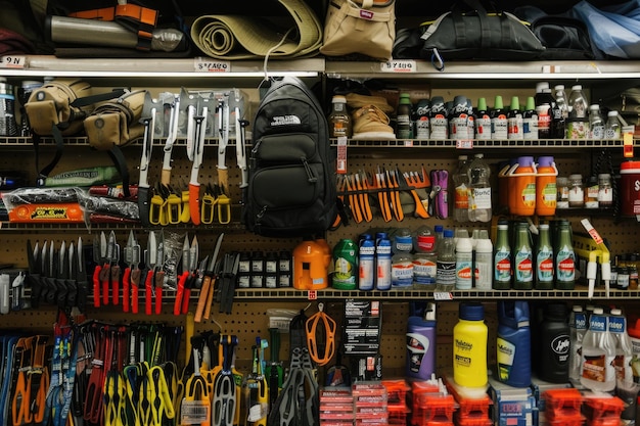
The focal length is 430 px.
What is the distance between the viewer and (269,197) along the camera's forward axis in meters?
1.98

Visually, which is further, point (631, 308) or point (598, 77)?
point (631, 308)

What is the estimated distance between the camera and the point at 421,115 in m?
2.26

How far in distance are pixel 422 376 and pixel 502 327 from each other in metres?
0.50

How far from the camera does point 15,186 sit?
2.33 meters

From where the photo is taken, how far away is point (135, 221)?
2201 millimetres

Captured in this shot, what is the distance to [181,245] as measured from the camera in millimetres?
2328

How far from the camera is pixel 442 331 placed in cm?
261

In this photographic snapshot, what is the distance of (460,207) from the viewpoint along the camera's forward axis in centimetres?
242

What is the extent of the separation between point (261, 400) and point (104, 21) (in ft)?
6.61

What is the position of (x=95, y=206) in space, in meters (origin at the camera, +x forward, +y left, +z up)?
(2.18, 1.14, 0.03)

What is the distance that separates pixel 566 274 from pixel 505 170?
0.63 metres

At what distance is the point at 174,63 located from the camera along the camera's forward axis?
7.00 feet

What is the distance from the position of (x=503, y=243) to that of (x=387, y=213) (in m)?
0.61

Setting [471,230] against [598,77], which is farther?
[471,230]

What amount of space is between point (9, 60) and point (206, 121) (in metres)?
0.98

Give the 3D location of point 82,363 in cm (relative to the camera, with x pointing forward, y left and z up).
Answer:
(223, 123, -78)

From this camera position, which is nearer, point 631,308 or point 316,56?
point 316,56

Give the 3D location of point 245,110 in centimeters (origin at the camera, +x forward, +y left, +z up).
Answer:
(226, 39, 54)

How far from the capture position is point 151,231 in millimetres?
2262

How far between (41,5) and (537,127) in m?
2.70
